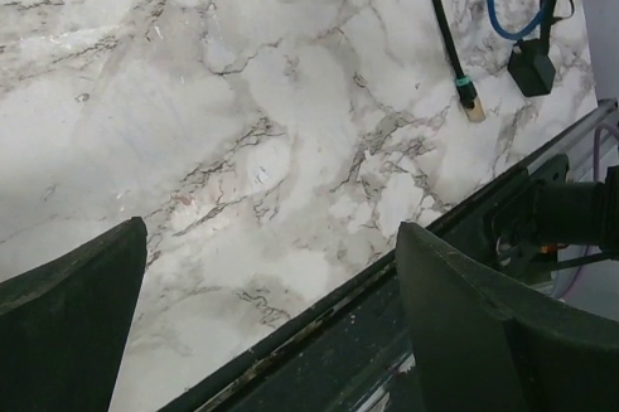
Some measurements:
Would pulling the plug at (531, 68) to the right bring it closer to the centre of the photo?
no
Left or right: which direction should I push the plug at (531, 68) to widen its gap from the photo's centre line?
right
